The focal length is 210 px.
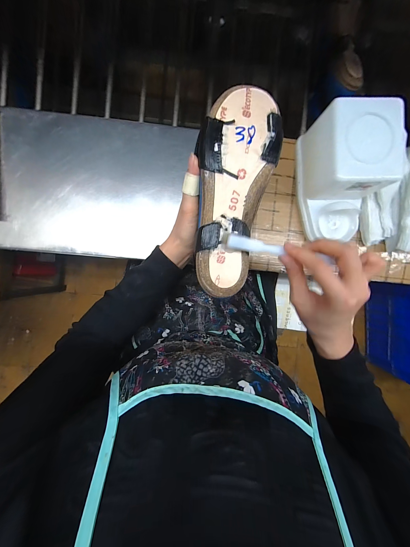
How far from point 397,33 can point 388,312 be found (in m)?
1.061

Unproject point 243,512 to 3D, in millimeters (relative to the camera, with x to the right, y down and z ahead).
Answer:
(24, 146, 131)

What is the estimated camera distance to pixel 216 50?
0.426 meters

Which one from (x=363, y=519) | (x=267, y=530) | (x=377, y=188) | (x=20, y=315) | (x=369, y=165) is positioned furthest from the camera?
(x=20, y=315)

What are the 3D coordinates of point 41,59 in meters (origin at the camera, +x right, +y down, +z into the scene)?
(-0.306, -0.401, 0.402)

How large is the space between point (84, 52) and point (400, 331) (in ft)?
4.880

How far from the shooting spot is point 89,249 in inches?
14.77

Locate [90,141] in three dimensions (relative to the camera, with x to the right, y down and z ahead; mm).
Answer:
(-197, -226, 368)

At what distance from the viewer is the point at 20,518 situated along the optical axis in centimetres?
10.9

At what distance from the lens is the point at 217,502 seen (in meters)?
0.132

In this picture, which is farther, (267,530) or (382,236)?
(382,236)

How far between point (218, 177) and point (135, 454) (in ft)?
0.788

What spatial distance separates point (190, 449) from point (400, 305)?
49.74 inches

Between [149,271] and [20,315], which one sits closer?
[149,271]

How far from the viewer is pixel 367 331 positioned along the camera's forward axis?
122.6 cm

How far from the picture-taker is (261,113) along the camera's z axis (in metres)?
0.232

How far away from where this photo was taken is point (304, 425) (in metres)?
0.193

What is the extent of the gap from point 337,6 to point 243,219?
45.8 centimetres

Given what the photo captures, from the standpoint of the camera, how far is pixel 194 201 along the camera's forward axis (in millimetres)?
247

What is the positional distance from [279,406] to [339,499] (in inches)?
2.55

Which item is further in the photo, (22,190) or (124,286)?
(22,190)

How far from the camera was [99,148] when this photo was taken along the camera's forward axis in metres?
0.368

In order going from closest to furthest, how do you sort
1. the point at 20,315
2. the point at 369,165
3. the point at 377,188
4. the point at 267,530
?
the point at 267,530 → the point at 369,165 → the point at 377,188 → the point at 20,315
